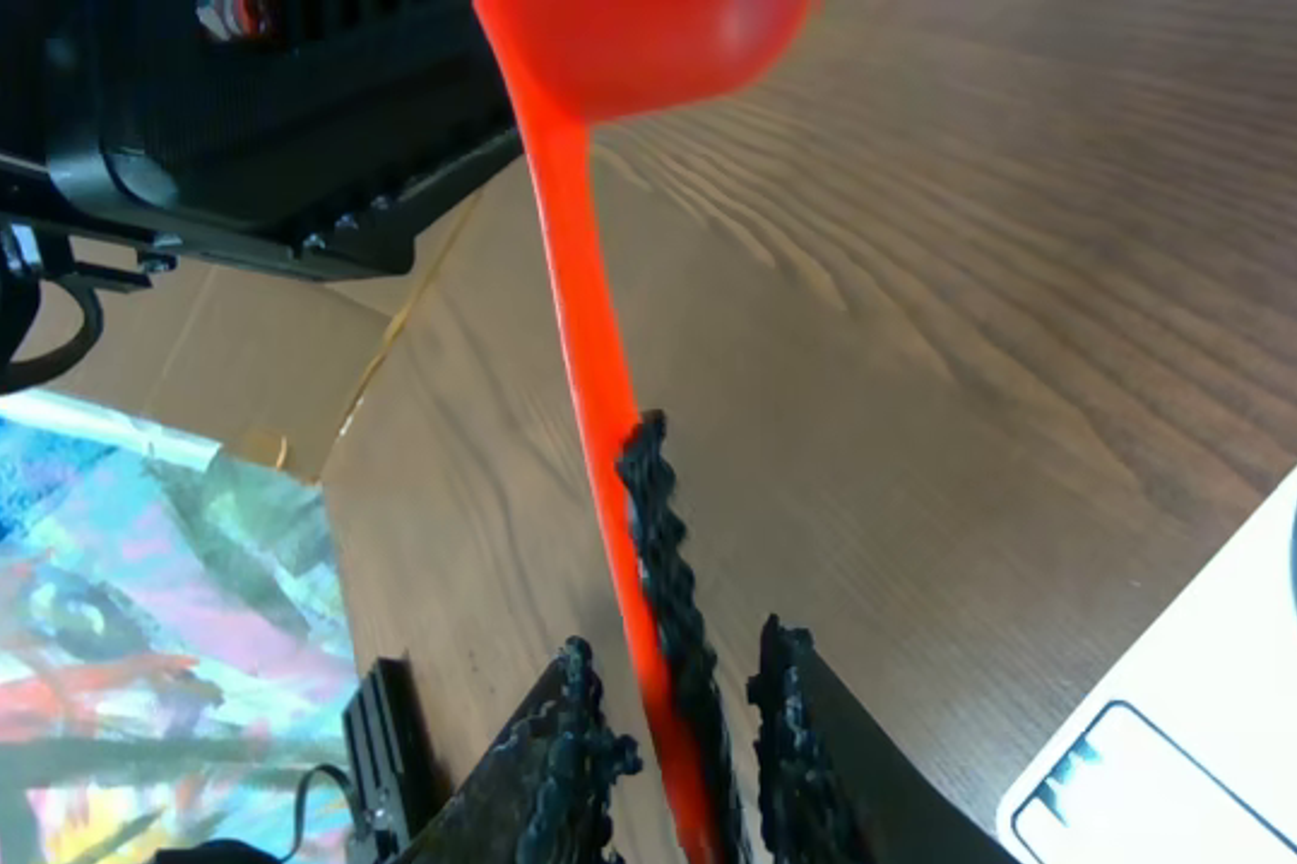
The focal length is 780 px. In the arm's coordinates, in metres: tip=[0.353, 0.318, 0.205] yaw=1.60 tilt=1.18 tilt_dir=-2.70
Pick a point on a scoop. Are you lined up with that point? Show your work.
Scoop: at (605, 58)
Going straight down, the gripper lands at: (1149, 838)
Gap right in the image ≈ 0.030 m, ignoring height (the point only appears left of the landing spot because of the viewpoint)
Gap up in the image ≈ 0.059 m
Image right, in the arm's axes = (cos(yaw), sin(yaw)) = (cos(1.60), sin(1.60)) = (-0.029, 1.000)
Image up, in the arm's axes = (-sin(yaw), cos(yaw)) = (-1.000, -0.029)
Move = gap right × image right + gap up × image up = 0.030 × (-0.029, 1.000) + 0.059 × (-1.000, -0.029) = (-0.060, 0.028) m
New position = tip + move = (0.353, 0.318) + (-0.060, 0.028) = (0.293, 0.346) m
Distance to move = √((-0.060)² + 0.028²) = 0.066 m
Lined up (within 0.02 m)? 0.066 ≥ 0.02, so no
